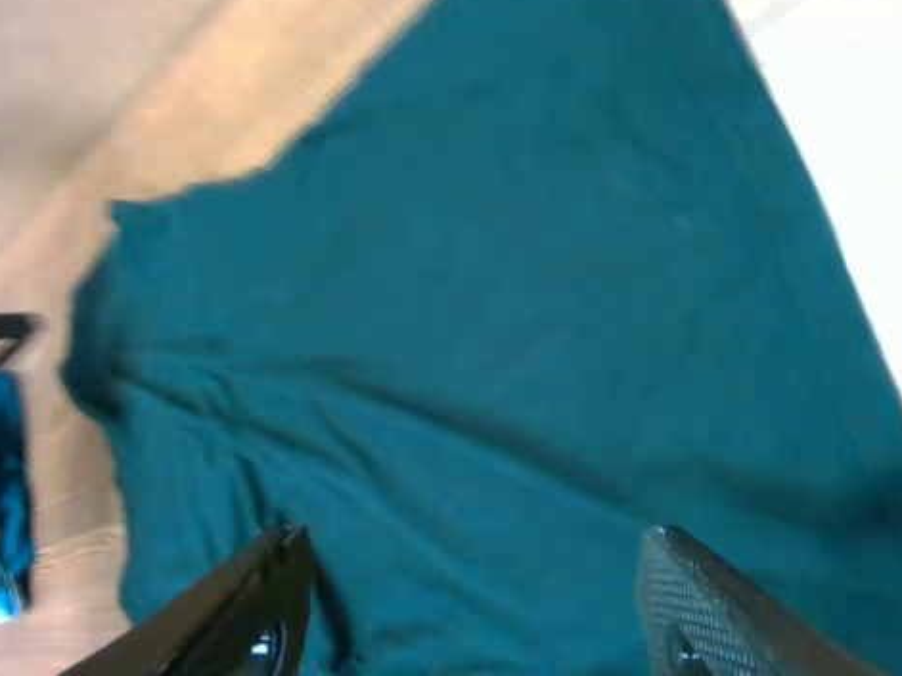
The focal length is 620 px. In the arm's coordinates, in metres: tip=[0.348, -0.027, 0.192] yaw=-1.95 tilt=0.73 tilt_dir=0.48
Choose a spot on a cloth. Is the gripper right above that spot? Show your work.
Cloth: at (481, 343)
Where the gripper would land: (743, 423)
Offset right in the picture: about -0.135 m
Offset up in the picture: about 0.032 m
Picture right, in the arm's axes = (cos(yaw), sin(yaw)) = (cos(-1.95), sin(-1.95)) = (-0.370, -0.929)
Picture up, in the arm's axes = (-sin(yaw), cos(yaw)) = (0.929, -0.370)
Move = offset right * picture right + offset up * picture up = -0.135 * (-0.370, -0.929) + 0.032 * (0.929, -0.370) = (0.080, 0.114) m
Goal = tip + move = (0.348, -0.027) + (0.080, 0.114) = (0.428, 0.087) m
Distance to move = sqrt(0.080^2 + 0.114^2) = 0.139 m
Lined up (within 0.02 m)? 0.139 >= 0.02, so no
